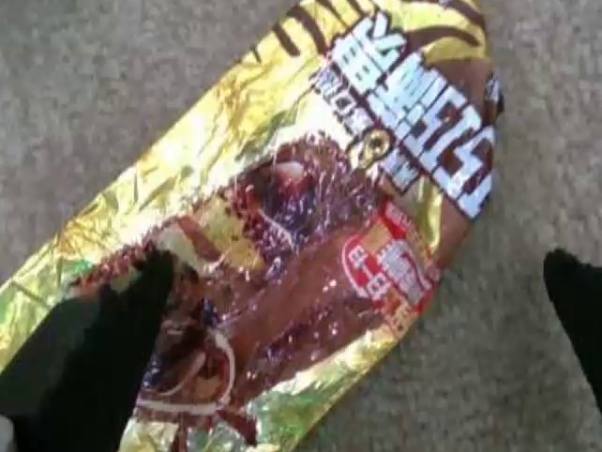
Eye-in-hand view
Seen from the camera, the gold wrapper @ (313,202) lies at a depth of 121 mm.
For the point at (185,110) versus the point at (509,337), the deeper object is the point at (185,110).
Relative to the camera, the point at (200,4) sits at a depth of 144 mm.
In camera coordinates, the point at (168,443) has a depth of 116 mm.
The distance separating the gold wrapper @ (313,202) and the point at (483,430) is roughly 63 mm.
